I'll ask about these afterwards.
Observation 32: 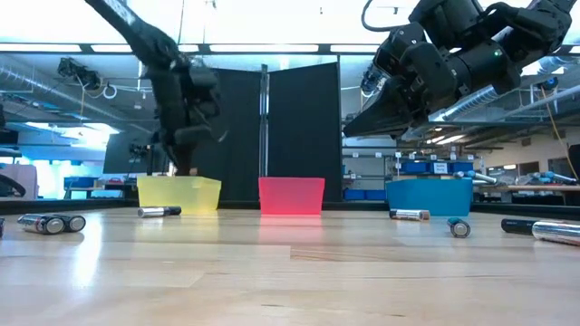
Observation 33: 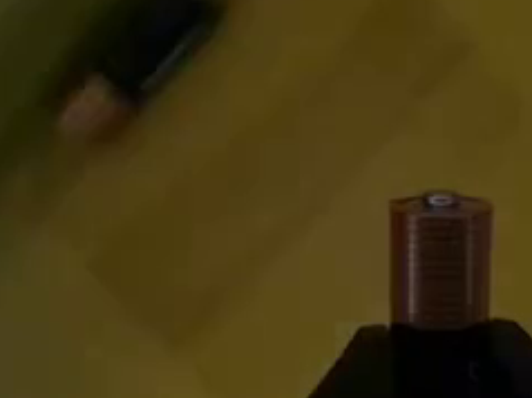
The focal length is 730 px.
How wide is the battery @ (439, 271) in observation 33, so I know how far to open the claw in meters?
0.015 m
